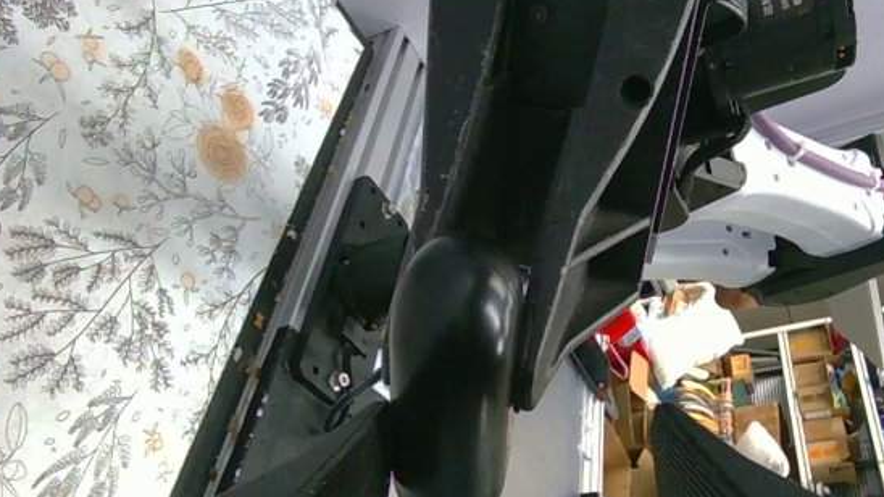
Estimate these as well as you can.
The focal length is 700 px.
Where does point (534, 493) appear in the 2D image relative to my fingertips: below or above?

below

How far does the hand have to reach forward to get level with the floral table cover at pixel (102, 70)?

268 mm

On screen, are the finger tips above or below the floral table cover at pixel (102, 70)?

below

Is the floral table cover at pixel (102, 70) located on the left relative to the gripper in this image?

yes

